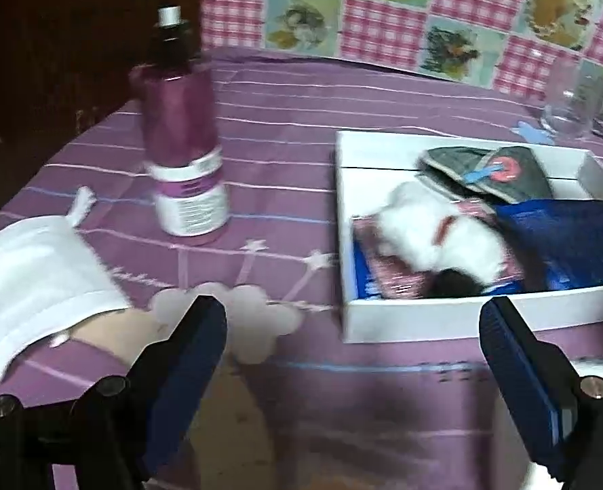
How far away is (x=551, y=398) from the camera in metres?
0.069

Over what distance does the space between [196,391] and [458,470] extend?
0.155 metres

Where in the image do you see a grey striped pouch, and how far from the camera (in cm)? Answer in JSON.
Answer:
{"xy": [485, 171], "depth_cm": 30.7}

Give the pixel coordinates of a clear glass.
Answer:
[570, 106]

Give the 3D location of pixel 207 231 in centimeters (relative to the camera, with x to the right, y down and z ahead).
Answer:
(-7.0, -0.9, 30.5)

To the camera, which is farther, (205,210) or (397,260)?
(205,210)

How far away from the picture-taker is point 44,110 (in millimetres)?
830

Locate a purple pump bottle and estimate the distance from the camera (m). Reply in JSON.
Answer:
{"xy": [183, 144], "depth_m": 0.256}

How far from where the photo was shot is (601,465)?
0.049 metres

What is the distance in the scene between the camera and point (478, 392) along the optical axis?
213 millimetres

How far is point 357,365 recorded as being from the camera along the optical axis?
0.232 metres

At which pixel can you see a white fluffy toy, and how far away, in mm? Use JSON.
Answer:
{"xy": [437, 242], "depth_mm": 227}

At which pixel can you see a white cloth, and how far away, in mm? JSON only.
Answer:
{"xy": [30, 293], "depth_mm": 240}

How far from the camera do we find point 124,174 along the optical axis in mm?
382

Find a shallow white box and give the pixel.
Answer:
(478, 322)

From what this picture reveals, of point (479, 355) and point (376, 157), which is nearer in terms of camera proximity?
point (479, 355)

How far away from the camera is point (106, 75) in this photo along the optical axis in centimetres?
73.5

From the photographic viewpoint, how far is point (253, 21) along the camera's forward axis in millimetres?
583

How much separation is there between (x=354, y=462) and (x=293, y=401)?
4.8 centimetres

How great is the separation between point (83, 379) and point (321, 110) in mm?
399

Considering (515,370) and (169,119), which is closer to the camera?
(515,370)

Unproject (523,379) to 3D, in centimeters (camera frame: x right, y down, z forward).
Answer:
(4.8, 3.2, 8.0)

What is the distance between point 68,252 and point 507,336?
0.295 m
